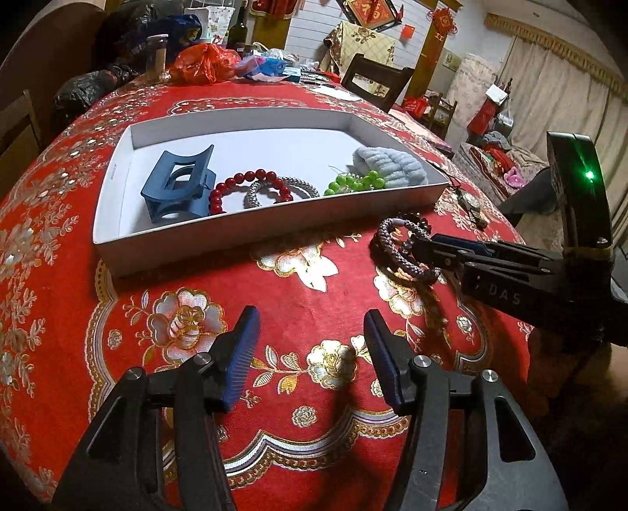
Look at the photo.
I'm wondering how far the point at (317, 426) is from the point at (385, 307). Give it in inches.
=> 3.5 in
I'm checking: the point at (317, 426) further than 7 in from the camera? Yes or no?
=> no
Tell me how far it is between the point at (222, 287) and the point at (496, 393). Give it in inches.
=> 5.7 in
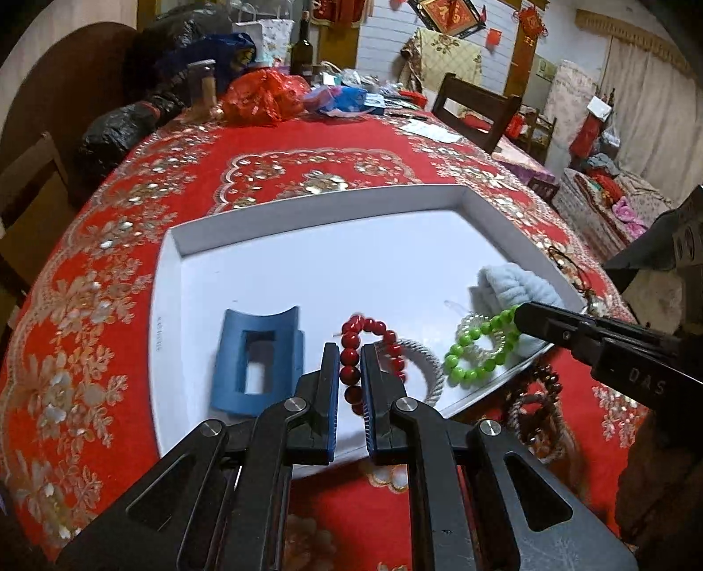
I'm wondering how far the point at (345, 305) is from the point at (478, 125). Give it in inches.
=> 111.5 in
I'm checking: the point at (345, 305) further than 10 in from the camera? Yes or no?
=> no
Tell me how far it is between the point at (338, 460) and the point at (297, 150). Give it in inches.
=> 17.1 in
